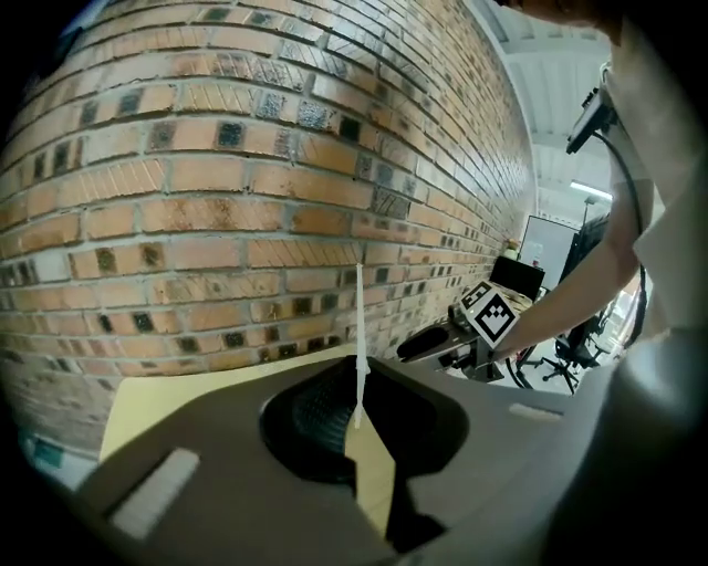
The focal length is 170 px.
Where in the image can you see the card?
(360, 331)

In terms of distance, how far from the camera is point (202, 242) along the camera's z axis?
0.664 feet

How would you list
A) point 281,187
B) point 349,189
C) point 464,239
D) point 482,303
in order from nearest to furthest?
point 482,303, point 281,187, point 349,189, point 464,239

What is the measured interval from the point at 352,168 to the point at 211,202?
0.250m

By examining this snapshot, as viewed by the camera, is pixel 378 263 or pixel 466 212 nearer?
pixel 378 263

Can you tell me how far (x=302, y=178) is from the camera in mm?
250

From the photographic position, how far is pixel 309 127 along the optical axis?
0.706 feet

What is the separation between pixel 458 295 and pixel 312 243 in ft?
2.975

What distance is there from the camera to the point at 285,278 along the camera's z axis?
30.5 cm

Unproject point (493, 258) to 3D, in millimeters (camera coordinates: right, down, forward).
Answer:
(1087, -165, 1101)

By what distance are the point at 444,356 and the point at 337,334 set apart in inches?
11.59

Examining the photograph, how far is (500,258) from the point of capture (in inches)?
45.69

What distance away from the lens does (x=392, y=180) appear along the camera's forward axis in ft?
1.136

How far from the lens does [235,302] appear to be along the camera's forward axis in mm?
266

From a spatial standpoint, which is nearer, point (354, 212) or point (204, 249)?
point (204, 249)

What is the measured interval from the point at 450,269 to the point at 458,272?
0.111 meters

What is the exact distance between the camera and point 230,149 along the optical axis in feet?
0.564

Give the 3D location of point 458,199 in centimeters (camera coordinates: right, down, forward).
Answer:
(37.5, -29.4, 52.7)
